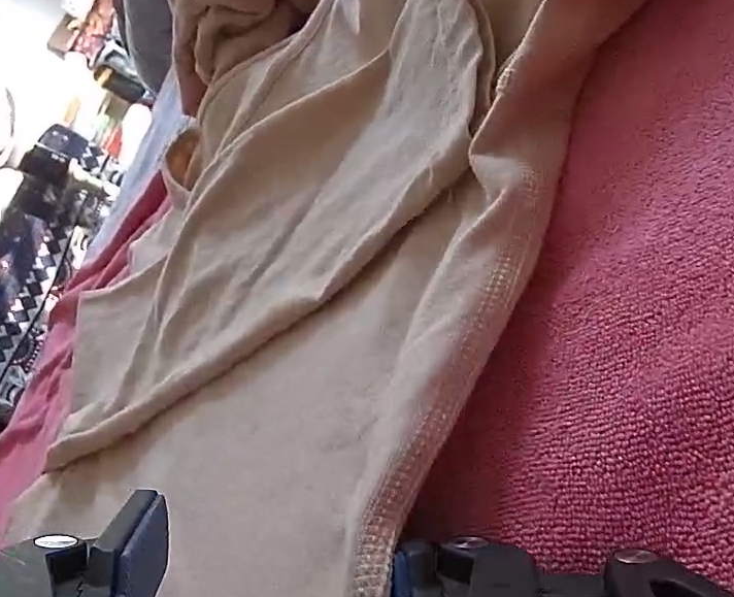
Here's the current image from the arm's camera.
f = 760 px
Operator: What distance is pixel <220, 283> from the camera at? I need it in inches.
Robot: 12.2 inches
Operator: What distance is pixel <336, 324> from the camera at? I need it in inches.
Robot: 8.8 inches
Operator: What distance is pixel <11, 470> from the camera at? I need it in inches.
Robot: 24.9 inches
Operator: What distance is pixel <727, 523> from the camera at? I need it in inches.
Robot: 3.8 inches
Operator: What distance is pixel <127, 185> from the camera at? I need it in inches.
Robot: 34.2 inches
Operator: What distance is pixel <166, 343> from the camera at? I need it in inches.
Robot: 13.4 inches
